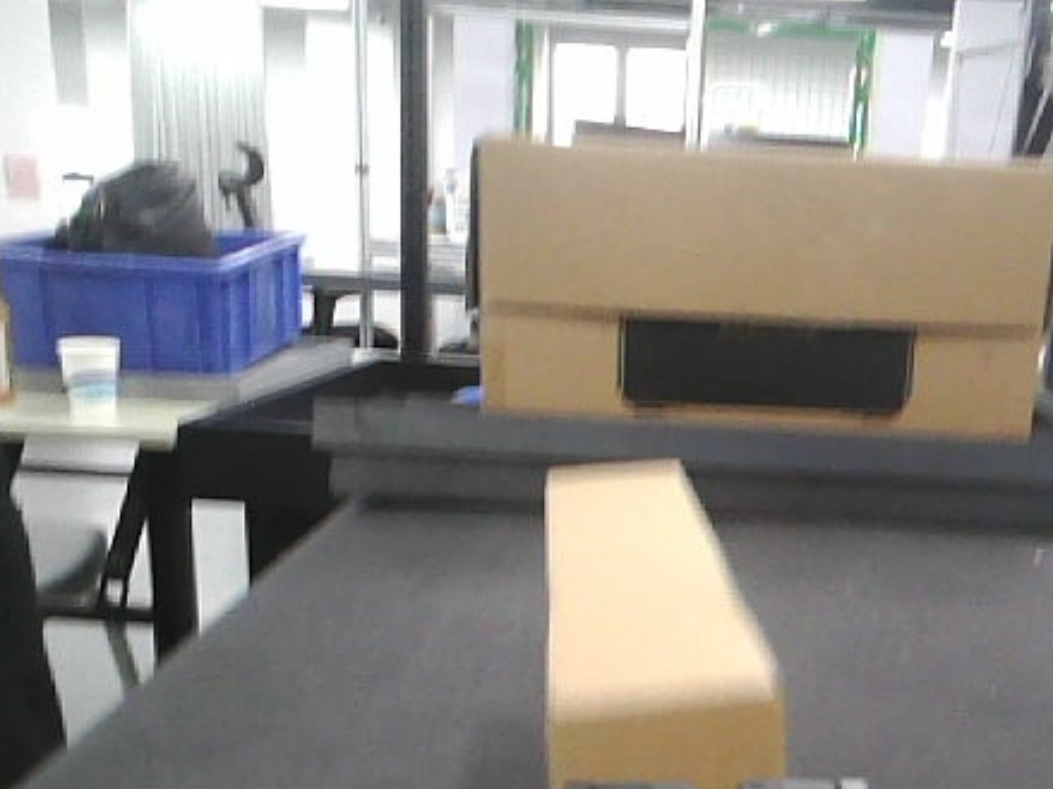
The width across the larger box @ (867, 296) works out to 213 millimetres.
